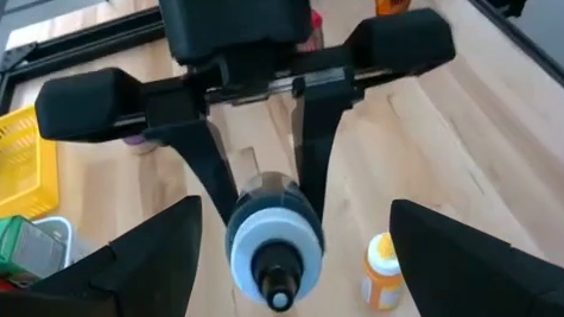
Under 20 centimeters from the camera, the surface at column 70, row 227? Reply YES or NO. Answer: NO
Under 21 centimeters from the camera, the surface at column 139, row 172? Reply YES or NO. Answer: NO
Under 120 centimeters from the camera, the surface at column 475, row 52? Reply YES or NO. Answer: YES
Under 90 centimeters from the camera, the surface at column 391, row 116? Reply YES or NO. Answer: YES
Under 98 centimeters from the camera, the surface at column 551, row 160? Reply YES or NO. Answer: YES
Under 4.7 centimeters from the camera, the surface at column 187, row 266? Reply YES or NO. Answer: NO
